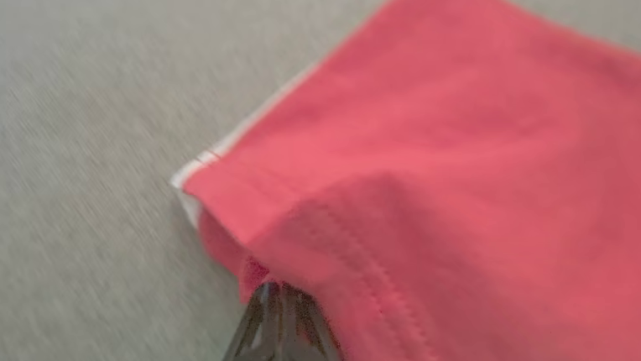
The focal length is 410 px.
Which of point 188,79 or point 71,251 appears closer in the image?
point 71,251

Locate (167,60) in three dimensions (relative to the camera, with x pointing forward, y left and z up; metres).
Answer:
(0.232, 0.083, 0.065)

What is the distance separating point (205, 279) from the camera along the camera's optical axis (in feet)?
0.45

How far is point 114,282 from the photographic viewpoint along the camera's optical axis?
0.461 ft

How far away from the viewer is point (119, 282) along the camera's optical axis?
0.460 ft

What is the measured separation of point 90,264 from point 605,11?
29.4 centimetres

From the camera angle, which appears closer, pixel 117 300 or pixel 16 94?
pixel 117 300

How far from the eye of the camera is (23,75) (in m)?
0.21

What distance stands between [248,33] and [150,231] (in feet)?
0.44

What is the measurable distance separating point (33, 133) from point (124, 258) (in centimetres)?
10.1

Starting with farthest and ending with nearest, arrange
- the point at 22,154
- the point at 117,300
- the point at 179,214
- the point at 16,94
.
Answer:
the point at 16,94 > the point at 22,154 > the point at 179,214 > the point at 117,300

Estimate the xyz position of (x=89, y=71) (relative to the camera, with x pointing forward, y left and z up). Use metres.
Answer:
(0.229, 0.127, 0.060)

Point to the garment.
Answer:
(493, 212)

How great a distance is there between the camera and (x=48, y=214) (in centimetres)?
16.5

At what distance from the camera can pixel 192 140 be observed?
7.33 inches

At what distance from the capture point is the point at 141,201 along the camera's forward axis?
0.16m

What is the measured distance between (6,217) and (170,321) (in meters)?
0.10

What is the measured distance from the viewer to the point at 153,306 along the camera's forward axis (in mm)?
133
